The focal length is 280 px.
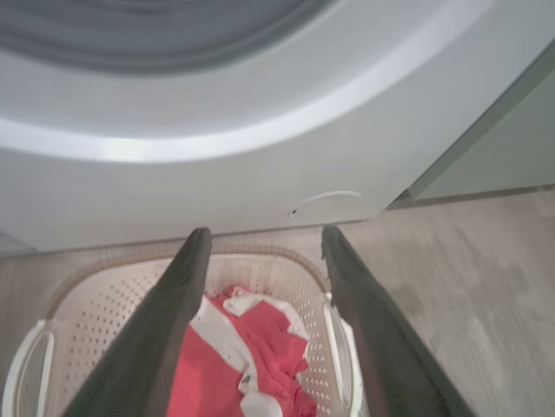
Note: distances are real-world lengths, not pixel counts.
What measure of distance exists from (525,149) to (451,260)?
9.10 inches

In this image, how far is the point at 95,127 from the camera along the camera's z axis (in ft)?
0.767

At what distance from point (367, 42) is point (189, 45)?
12.5 centimetres

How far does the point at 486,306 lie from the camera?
0.489m

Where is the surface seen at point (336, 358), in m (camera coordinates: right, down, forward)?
(0.060, 0.153, 0.293)

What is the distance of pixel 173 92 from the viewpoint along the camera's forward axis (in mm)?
218

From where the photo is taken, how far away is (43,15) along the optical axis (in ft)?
0.543

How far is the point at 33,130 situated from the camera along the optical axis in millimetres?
221

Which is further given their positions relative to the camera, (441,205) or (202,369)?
(441,205)

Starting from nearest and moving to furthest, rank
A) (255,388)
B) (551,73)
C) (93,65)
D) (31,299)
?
(93,65)
(551,73)
(255,388)
(31,299)

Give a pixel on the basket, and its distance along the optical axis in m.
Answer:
(96, 302), 0.329 m

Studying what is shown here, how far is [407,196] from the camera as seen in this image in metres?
0.470

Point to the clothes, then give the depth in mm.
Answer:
[252, 347], 326 mm

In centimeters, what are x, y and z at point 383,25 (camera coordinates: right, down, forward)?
(7.3, -12.6, 19.1)

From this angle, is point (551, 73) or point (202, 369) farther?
point (202, 369)

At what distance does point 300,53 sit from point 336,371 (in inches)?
11.51

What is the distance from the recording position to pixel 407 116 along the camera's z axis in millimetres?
256

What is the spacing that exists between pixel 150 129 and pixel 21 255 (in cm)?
37.9

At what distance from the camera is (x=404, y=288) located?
48.5 centimetres
